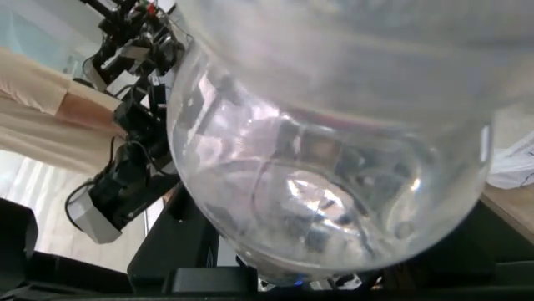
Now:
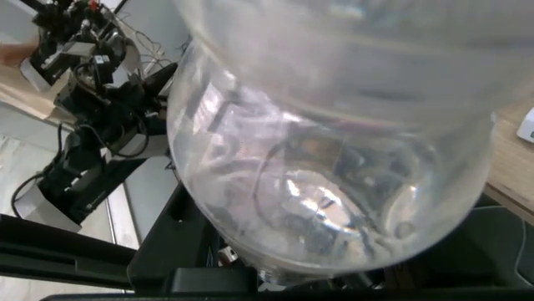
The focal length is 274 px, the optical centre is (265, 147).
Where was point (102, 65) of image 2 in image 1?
[157, 87]
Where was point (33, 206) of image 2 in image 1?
[83, 210]
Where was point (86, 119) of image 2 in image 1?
[137, 135]
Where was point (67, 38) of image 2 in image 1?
[125, 41]
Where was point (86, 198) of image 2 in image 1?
[128, 207]
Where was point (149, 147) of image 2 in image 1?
hidden
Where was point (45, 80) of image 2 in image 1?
[103, 79]
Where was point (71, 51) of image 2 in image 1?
[128, 54]
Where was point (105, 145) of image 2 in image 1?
[151, 161]
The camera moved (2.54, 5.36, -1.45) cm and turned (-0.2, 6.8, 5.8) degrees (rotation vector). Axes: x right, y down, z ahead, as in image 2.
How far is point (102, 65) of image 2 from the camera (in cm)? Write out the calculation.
In image 1: (157, 87)
Lens distortion: small
Without the rotation = (157, 87) rotated by (0.2, -6.8, -5.8) degrees = (111, 96)
Shift in y = 96 - 65 = 31 px
Pixels from centre = 96 - 147 = -51 px
Depth = (focal length · move down - pixels from centre · move ahead) / shift = (274 · 5.36 - (-51) · (-1.45)) / 31 = (1468.64 - 73.95) / 31 = 1394.69 / 31 = 45.0 cm
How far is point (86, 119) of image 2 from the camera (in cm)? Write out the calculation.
In image 1: (137, 135)
Lens distortion: small
Without the rotation = (137, 135) rotated by (0.2, -6.8, -5.8) degrees = (94, 149)
Shift in y = 149 - 119 = 30 px
Pixels from centre = 149 - 147 = 2 px
Depth = (focal length · move down - pixels from centre · move ahead) / shift = (274 · 5.36 - 2 · (-1.45)) / 30 = (1468.64 - (-2.9)) / 30 = 1471.54 / 30 = 49.1 cm
